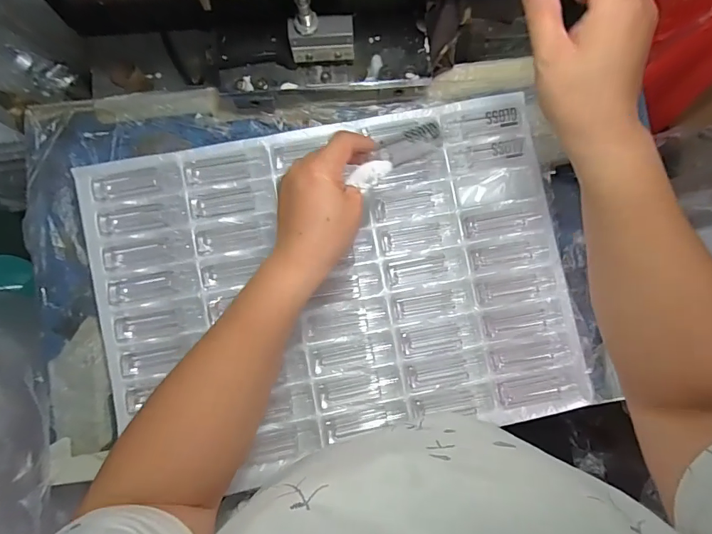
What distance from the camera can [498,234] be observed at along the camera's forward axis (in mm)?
417

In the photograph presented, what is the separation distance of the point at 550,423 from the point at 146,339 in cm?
74.7

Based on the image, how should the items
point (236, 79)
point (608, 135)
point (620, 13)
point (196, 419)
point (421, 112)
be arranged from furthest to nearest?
point (421, 112) > point (236, 79) > point (196, 419) > point (608, 135) > point (620, 13)

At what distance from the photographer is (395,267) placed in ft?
1.35

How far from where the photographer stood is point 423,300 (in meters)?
0.41

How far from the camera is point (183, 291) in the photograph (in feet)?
1.33

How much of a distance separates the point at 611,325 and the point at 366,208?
9.26 inches

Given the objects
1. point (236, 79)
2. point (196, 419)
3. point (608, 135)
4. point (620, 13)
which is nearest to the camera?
point (620, 13)

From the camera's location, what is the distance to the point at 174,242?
408mm

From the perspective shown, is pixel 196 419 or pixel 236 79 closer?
pixel 196 419

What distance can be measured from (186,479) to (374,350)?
0.20m

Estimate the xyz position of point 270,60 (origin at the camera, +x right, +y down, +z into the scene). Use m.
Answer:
(-0.079, -0.193, 0.389)

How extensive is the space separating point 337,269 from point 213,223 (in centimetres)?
13.1

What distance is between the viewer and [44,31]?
19.10 inches

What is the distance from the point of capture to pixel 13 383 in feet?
1.34

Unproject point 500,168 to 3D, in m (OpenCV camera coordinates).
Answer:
(0.150, -0.101, 0.418)

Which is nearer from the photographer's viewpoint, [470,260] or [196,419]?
[196,419]

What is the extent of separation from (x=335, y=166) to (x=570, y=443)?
740 millimetres

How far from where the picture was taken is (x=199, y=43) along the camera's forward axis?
1.671 feet

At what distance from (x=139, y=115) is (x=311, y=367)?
31.4cm

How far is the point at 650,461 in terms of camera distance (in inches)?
11.13

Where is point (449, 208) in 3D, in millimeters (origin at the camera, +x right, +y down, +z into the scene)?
(97, -60, 418)

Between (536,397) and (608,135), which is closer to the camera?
(608,135)
